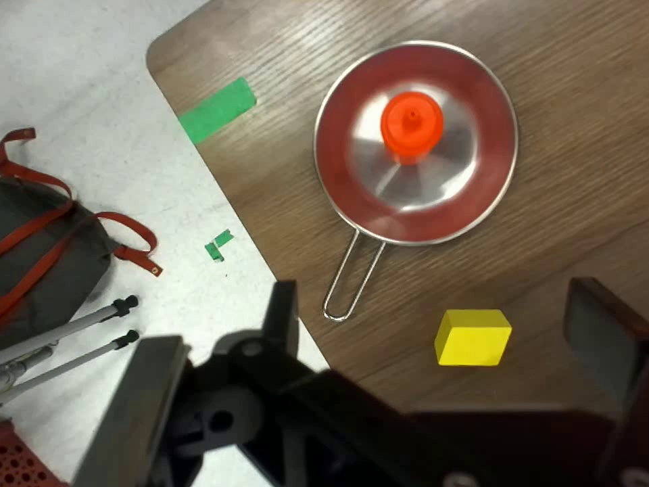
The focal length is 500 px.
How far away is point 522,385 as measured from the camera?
37.0 cm

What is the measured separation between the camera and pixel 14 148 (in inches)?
46.45

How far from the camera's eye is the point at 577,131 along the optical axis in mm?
340

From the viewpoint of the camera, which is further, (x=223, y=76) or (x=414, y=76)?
(x=223, y=76)

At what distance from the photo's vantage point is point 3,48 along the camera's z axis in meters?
1.16

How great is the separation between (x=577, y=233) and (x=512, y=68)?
0.412 ft

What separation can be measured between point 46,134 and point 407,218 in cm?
109.6

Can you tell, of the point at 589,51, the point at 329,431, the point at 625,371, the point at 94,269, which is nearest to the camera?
the point at 329,431

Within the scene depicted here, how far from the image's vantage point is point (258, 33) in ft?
1.20

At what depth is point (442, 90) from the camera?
346mm

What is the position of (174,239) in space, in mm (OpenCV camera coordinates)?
(-344, -9, 1161)

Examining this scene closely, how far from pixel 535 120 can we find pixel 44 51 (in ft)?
3.83

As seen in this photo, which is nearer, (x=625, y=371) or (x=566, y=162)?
(x=625, y=371)

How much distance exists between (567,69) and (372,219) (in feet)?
0.56

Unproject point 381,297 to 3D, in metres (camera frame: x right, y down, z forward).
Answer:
(0.044, 0.042, 0.380)

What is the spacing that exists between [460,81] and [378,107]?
0.06 metres

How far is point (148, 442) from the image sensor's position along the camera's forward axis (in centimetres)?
8.6

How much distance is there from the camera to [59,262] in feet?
3.61

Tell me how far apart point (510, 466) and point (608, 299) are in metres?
0.08

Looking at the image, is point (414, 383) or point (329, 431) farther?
point (414, 383)

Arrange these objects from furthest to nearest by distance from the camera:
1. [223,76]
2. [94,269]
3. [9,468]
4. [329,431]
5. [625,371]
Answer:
[9,468] > [94,269] > [223,76] > [625,371] > [329,431]

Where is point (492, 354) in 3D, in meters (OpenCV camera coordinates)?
(0.117, 0.077, 0.340)

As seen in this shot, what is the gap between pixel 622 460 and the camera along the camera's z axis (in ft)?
0.23
